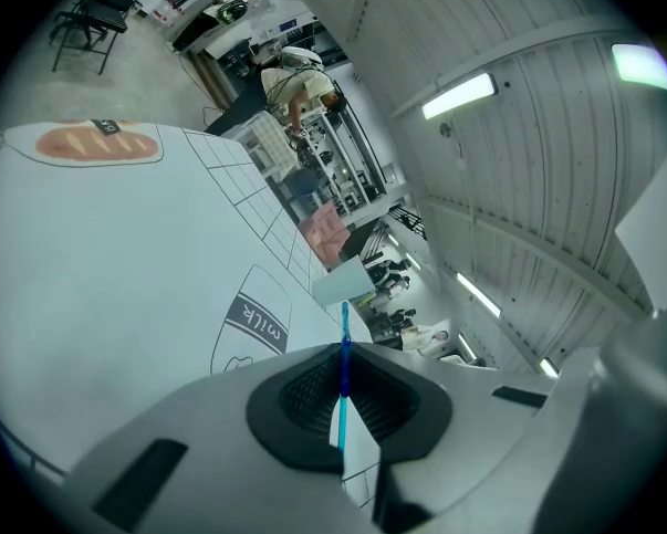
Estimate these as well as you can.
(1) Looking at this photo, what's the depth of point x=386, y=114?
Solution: The camera is 2708 mm from point x=386, y=114.
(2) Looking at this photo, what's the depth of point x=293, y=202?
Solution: The camera is 3084 mm from point x=293, y=202.
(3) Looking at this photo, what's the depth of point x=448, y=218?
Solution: The camera is 3055 mm from point x=448, y=218.
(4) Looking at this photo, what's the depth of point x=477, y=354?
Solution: The camera is 3442 mm from point x=477, y=354.
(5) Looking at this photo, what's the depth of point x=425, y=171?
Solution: The camera is 3001 mm from point x=425, y=171.
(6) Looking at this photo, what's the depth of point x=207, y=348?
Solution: The camera is 108 mm from point x=207, y=348.
